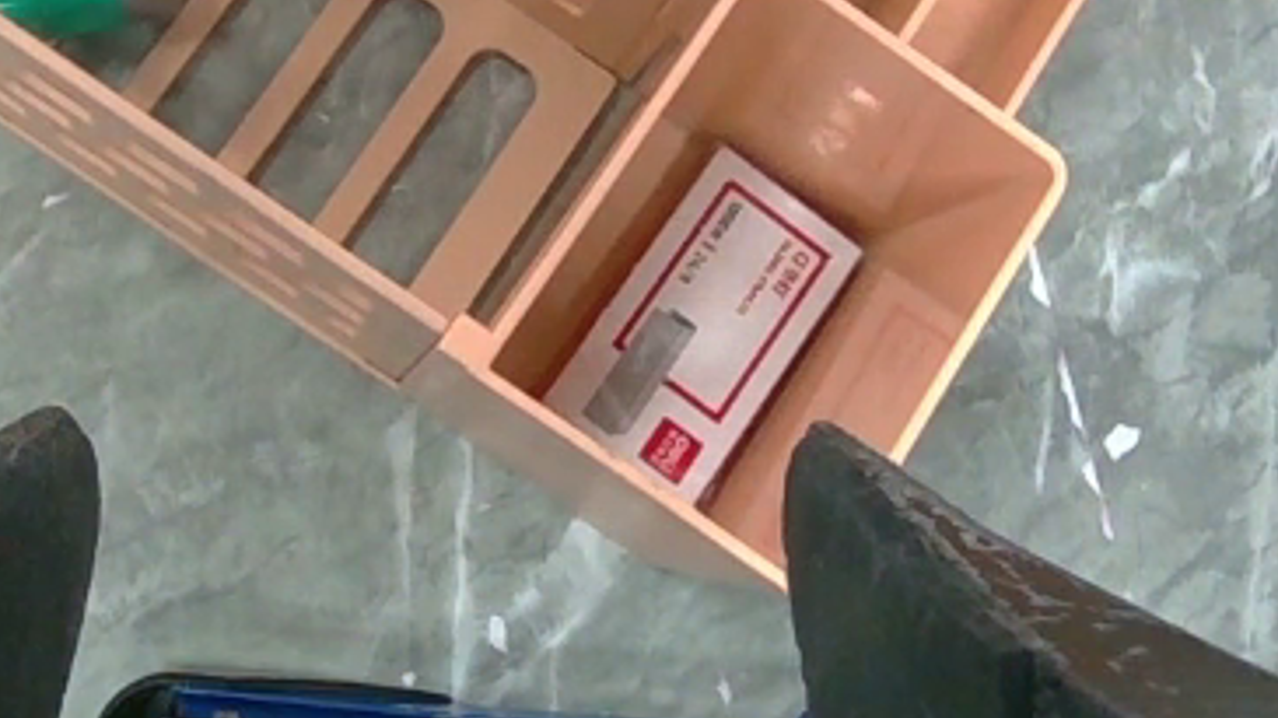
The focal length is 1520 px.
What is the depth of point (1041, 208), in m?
0.242
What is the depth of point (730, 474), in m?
0.309
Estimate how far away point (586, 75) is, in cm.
32.3
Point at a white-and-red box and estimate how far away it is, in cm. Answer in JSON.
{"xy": [733, 288], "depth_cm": 30.8}
